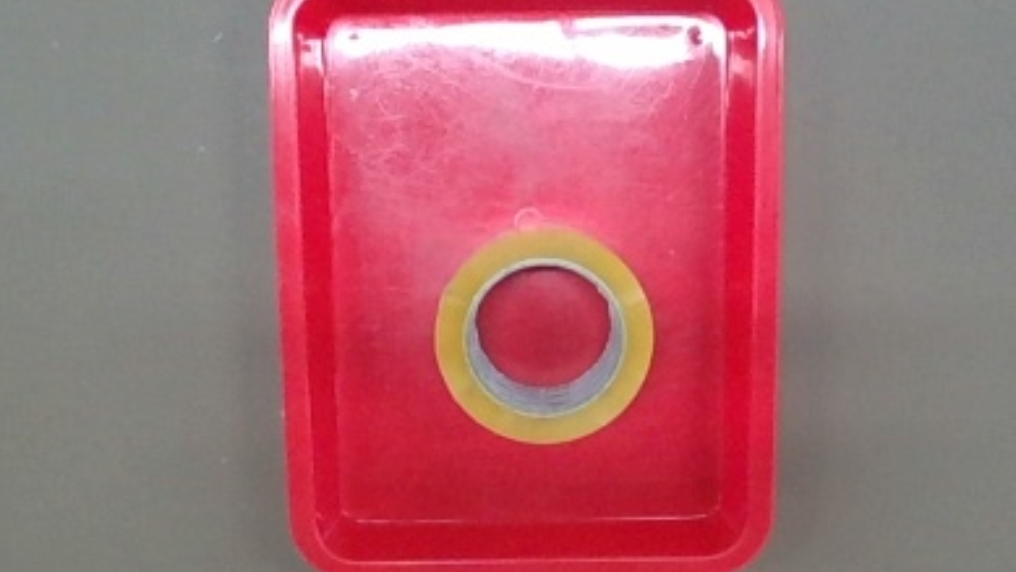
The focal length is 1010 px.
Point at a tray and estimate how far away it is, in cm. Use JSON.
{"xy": [484, 116], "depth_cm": 54.8}
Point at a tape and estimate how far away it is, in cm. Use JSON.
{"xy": [544, 338], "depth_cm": 56.4}
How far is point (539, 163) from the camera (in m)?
0.55
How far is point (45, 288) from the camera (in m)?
0.56
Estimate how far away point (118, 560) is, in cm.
58.0
